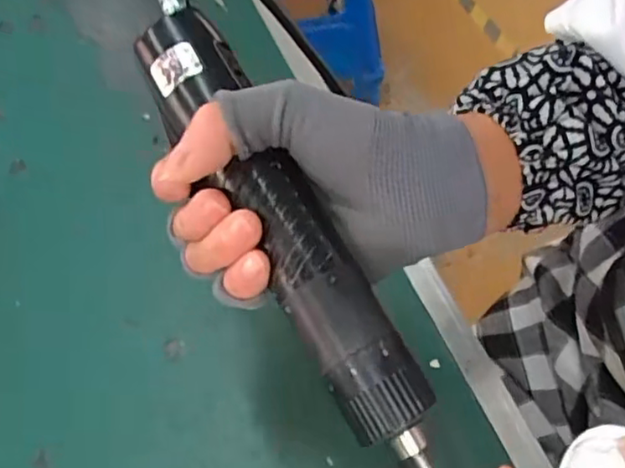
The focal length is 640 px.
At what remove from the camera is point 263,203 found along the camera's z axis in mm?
256

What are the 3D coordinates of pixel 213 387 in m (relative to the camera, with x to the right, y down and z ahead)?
(-0.056, 0.089, 0.389)

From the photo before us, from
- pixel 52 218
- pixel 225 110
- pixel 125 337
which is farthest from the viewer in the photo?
pixel 52 218

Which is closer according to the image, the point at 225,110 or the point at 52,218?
the point at 225,110

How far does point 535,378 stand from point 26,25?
52.6 centimetres

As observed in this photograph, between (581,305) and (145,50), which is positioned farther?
(581,305)

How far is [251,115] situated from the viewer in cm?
24.8

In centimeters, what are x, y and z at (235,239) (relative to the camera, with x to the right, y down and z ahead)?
(-2.8, 0.2, 24.7)

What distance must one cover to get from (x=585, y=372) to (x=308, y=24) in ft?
3.808

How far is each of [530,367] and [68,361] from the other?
1.039ft

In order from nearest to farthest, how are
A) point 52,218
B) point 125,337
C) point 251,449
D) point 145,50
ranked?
point 145,50 → point 251,449 → point 125,337 → point 52,218

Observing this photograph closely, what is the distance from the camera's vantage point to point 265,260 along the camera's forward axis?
24.6 cm

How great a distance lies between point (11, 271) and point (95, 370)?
0.093 metres

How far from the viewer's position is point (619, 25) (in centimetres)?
30.6

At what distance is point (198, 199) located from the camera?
0.261 meters

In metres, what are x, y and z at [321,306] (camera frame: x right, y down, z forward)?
(0.004, 0.027, 0.240)

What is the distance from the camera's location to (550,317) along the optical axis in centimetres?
47.8

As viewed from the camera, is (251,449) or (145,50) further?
(251,449)

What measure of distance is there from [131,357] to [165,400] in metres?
0.035

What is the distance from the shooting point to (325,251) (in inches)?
9.66

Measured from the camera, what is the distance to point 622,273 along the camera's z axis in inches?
16.54

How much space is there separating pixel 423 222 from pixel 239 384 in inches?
7.14

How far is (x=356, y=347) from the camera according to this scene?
0.234 m
